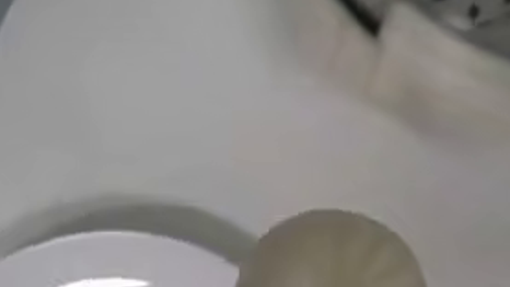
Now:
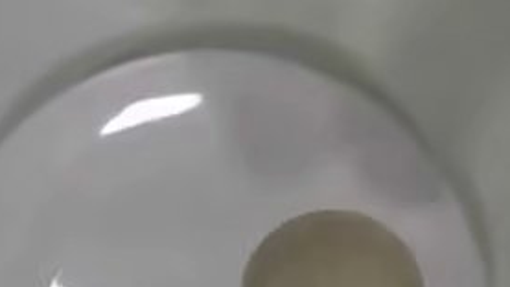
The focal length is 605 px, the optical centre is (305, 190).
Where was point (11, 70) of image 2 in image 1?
[8, 202]
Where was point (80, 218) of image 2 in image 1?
out of view
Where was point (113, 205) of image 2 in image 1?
out of view
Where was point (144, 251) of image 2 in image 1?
out of view
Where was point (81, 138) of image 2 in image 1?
[48, 274]
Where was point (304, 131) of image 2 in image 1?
out of view
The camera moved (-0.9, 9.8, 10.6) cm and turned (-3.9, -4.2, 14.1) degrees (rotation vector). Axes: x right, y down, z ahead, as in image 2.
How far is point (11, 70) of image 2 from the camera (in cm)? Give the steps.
Match in image 1: (8, 202)
Lens distortion: small
Corrected for the turn = (8, 202) rotated by (3.9, 4.2, -14.1) degrees = (68, 226)
Shift in y = 226 − 70 = 156 px
Pixels from centre = 226 − 190 = 36 px
Depth = (focal length × move down − pixels from centre × move ahead) ÷ shift = (605 × 9.8 − 36 × 10.6) ÷ 156 = (5929 − 381.6) ÷ 156 = 5547.4 ÷ 156 = 35.6 cm
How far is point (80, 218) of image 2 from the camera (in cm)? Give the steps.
Match in image 1: out of view, so can't triangulate
Depth ≈ 34.8 cm
